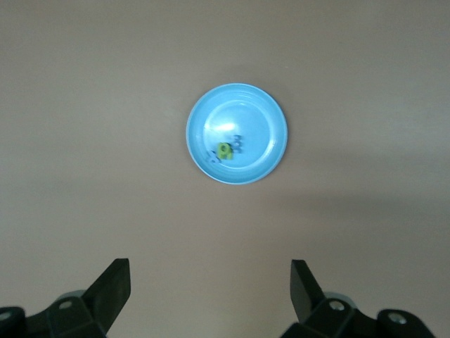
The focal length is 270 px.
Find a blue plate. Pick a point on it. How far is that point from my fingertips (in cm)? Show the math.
Where the fingertips would meet: at (210, 275), depth ~ 16.4 cm
Blue plate: at (236, 129), depth ~ 55.8 cm
Forward = object depth - fingertip depth = 55.8 - 16.4 = 39.4 cm
Right of the fingertips ~ 2.9 cm
Down from the fingertips ~ -14.8 cm
Total distance = sqrt(forward**2 + right**2 + down**2) = sqrt(39.4**2 + 2.9**2 + (-14.8)**2) = 42.2 cm
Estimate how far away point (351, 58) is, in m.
0.520
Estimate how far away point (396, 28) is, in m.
0.505
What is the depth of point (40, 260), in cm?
65.8
